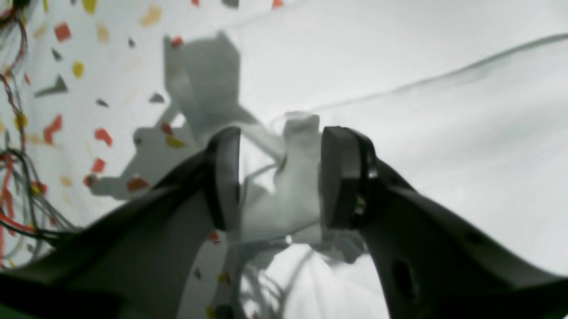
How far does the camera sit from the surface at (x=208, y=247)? 0.161 m.
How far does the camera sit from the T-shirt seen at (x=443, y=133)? 0.138 m.
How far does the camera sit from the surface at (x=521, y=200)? 0.140 m.
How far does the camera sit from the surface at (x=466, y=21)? 0.128 m.
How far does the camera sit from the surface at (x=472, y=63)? 0.131 m.
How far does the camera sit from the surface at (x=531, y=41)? 0.127 m.
